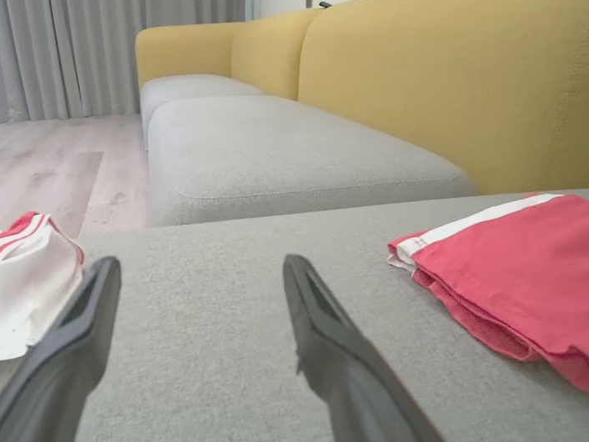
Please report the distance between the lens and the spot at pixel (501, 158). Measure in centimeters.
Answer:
The spot at pixel (501, 158) sits about 83.2 cm away.
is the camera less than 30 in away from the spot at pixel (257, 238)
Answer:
yes
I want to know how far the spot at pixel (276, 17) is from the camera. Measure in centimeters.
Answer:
The camera is 201.9 cm from the spot at pixel (276, 17).
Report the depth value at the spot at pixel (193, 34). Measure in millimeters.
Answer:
2748 mm or so.
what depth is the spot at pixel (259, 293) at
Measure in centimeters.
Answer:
The camera is 31.0 cm from the spot at pixel (259, 293).
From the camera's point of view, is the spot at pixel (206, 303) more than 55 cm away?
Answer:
no
